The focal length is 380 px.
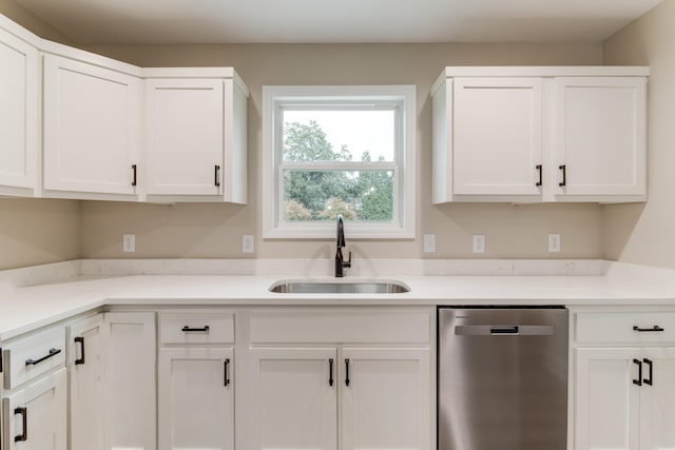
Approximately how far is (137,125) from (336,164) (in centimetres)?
123

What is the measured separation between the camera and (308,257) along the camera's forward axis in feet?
8.32

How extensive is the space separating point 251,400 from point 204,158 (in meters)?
1.33

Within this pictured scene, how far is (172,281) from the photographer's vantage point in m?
2.26

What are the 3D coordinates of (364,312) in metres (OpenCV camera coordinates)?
(0.13, 0.42, 1.83)

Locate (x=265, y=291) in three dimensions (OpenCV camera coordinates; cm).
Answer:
(-38, 35, 198)

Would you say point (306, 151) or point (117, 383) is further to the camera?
point (306, 151)

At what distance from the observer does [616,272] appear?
7.85 ft

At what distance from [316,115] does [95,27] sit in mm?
1453

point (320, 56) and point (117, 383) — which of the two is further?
point (320, 56)

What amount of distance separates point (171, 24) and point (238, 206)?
1.16m

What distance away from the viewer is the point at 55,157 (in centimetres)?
189

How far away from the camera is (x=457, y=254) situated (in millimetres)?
2529

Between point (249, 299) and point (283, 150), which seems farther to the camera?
point (283, 150)

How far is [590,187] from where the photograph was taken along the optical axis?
2170 mm

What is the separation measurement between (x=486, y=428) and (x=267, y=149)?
6.63ft

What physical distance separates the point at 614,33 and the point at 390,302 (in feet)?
7.44

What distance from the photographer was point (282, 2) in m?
2.07

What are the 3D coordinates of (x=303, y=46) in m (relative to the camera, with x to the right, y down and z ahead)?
(-0.23, -1.18, 2.53)

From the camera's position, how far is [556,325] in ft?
5.90

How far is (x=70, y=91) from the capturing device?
76.5 inches
